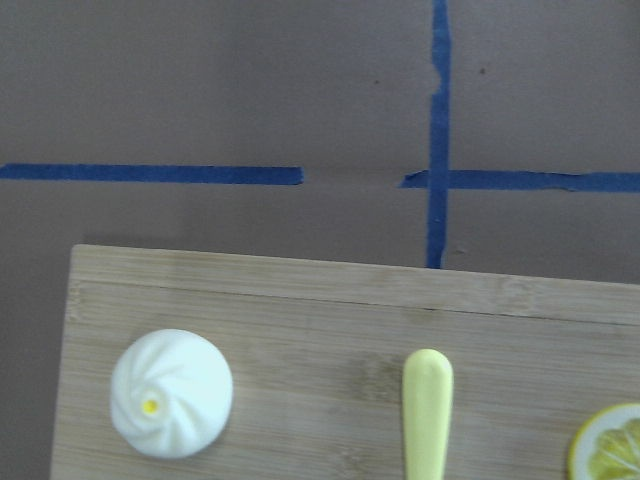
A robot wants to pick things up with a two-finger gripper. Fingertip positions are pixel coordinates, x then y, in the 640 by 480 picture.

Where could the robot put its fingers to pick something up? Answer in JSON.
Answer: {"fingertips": [[142, 315], [213, 468]]}

